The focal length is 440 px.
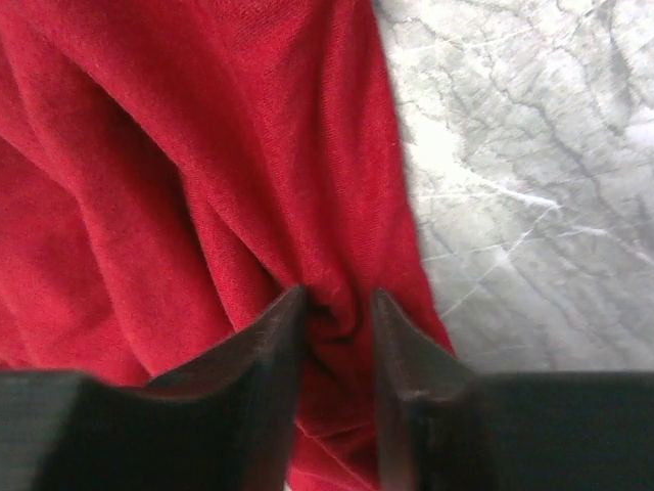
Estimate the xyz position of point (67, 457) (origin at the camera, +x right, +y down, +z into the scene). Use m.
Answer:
(-0.019, 0.016, 0.034)

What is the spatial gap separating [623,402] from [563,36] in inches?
4.05

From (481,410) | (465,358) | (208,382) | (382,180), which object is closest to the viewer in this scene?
(481,410)

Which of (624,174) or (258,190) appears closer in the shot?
(624,174)

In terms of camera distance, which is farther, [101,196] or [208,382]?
[101,196]

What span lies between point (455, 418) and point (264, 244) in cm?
10.3

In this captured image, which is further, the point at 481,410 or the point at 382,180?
the point at 382,180

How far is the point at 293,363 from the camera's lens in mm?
118

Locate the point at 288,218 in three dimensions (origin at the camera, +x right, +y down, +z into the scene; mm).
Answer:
(-11, -8, 134)

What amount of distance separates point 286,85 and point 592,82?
3.09 inches

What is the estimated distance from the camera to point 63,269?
0.175m

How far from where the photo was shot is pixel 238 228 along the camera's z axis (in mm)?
134

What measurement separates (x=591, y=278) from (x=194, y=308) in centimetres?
12.4

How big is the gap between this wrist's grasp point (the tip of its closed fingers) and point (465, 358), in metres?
0.049

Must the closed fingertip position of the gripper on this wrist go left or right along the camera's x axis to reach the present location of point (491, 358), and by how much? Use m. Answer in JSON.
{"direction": "right", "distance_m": 0.052}

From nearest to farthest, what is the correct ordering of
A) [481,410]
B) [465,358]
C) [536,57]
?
[481,410] < [536,57] < [465,358]

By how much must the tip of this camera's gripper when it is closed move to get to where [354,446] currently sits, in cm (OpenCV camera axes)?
(0.6, 5.0, 0.1)

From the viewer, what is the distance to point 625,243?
11.7 centimetres

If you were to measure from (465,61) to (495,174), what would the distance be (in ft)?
0.103

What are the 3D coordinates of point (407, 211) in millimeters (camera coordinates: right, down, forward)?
(24, -10, 133)

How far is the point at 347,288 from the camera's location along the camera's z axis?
13.9cm

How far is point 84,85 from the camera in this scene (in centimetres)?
13.1

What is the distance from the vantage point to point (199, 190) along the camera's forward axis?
13.6cm

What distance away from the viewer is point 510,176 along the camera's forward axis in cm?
12.1

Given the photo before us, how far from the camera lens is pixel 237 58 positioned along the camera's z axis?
12.4 cm

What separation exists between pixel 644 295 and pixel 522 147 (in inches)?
2.18

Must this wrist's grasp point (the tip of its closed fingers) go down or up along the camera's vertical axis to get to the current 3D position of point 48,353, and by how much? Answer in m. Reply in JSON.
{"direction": "down", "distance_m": 0.025}
